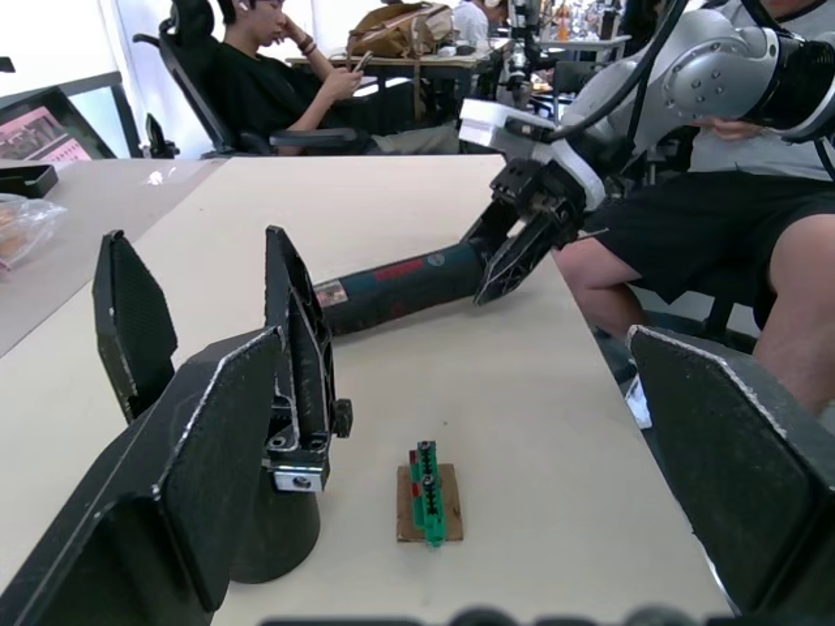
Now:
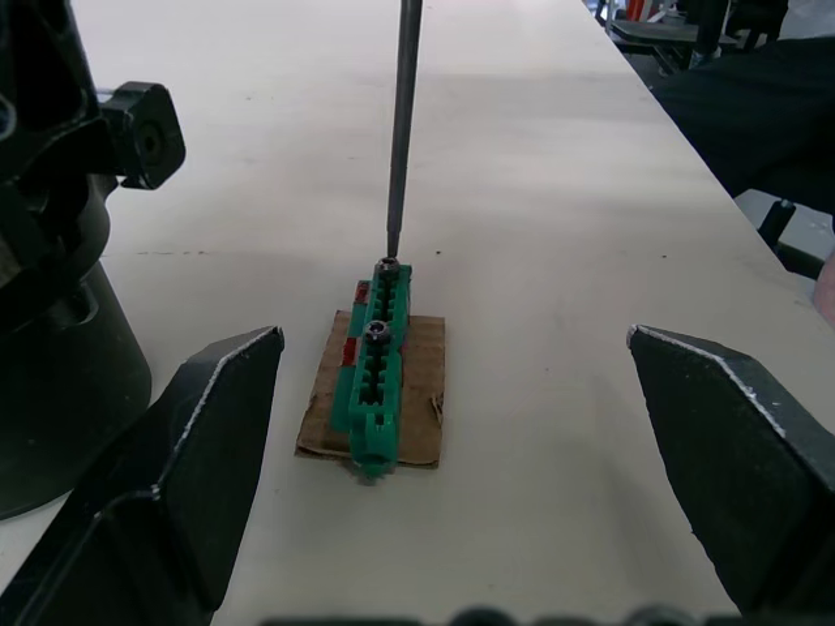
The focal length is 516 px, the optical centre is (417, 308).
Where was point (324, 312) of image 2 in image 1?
[393, 465]
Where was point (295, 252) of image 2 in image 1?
[369, 429]
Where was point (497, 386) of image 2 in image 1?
[486, 498]
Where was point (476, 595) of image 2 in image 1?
[486, 593]
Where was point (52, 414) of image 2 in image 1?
[302, 531]
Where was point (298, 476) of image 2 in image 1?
[400, 551]
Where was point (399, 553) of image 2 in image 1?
[451, 579]
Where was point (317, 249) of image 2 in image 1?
[381, 426]
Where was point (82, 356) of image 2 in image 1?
[311, 505]
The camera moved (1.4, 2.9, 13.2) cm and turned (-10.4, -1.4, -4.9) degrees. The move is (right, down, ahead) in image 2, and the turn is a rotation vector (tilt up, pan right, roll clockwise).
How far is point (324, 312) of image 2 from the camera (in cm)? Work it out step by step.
In image 1: (393, 465)
Lens distortion: small
With the camera's turn undone = (393, 465) rotated by (10.4, 1.4, 4.9) degrees = (397, 365)
Shift in x = 397 - 324 = 73 px
Pixels from centre = 397 - 417 = -20 px
Depth = (focal length * move right - pixels from centre * move ahead) / shift = (516 * 1.4 - (-20) * 13.2) / 73 = (722.4 - (-264)) / 73 = 986.4 / 73 = 13.5 cm
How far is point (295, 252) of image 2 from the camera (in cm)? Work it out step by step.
In image 1: (369, 429)
Lens distortion: small
With the camera's turn undone = (369, 429) rotated by (10.4, 1.4, 4.9) degrees = (377, 329)
Shift in x = 377 - 295 = 82 px
Pixels from centre = 377 - 417 = -40 px
Depth = (focal length * move right - pixels from centre * move ahead) / shift = (516 * 1.4 - (-40) * 13.2) / 82 = (722.4 - (-528)) / 82 = 1250.4 / 82 = 15.2 cm
